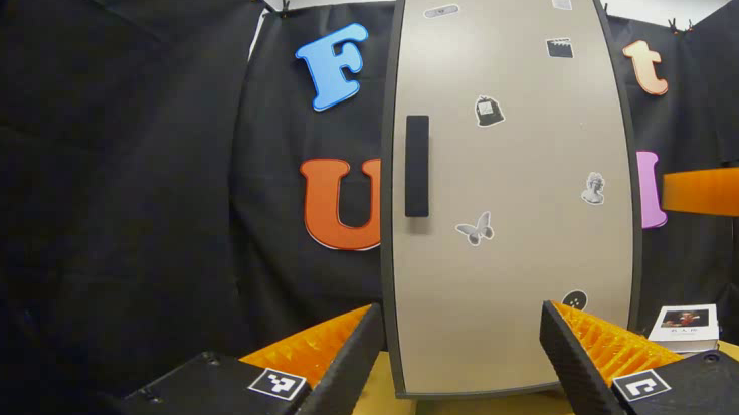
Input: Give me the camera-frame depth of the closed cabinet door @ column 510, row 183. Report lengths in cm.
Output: approximately 39 centimeters
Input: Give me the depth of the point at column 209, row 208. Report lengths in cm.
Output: approximately 86 centimeters
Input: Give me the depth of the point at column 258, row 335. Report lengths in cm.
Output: approximately 95 centimeters
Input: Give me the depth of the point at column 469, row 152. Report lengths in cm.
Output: approximately 40 centimeters
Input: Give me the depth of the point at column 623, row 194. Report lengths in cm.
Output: approximately 34 centimeters
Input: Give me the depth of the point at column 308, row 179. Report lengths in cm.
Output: approximately 90 centimeters
